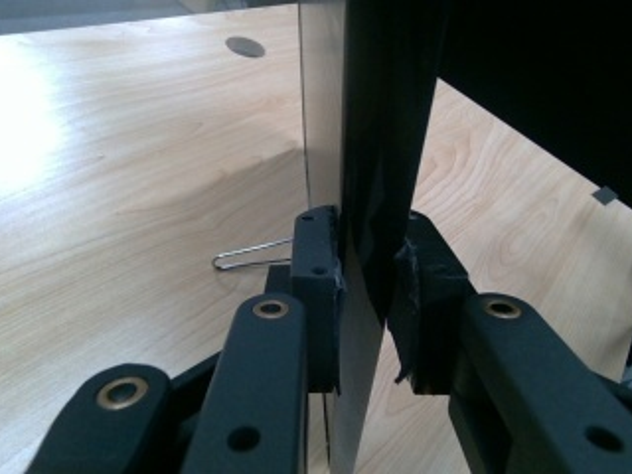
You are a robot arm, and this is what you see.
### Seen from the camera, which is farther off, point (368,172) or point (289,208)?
point (289,208)

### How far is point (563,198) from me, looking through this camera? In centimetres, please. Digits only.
51.4

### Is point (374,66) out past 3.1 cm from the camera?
yes

